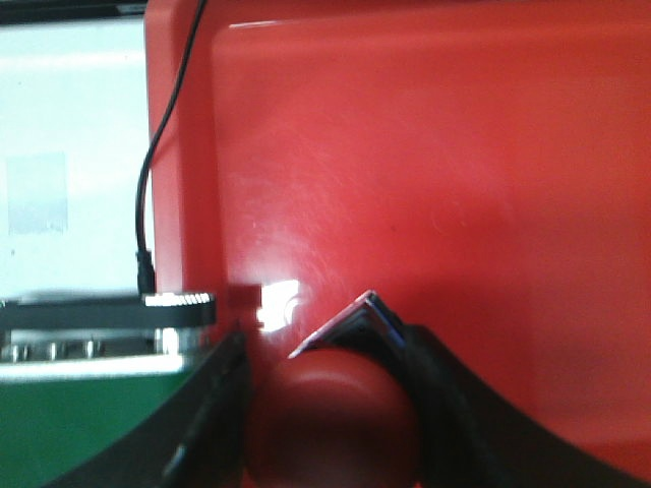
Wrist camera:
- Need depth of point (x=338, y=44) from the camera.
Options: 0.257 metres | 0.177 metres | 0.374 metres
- 0.257 metres
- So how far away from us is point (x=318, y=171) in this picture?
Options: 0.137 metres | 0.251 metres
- 0.251 metres
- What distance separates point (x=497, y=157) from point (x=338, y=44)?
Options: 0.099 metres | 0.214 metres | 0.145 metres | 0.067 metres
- 0.099 metres
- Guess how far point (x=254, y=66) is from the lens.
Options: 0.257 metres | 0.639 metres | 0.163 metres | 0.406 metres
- 0.257 metres
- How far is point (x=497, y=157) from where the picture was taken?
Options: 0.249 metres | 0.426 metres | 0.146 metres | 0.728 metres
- 0.249 metres
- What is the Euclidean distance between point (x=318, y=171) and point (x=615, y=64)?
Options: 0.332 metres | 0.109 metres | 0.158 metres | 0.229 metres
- 0.158 metres
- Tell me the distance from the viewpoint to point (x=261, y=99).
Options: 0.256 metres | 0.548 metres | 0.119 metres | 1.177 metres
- 0.256 metres
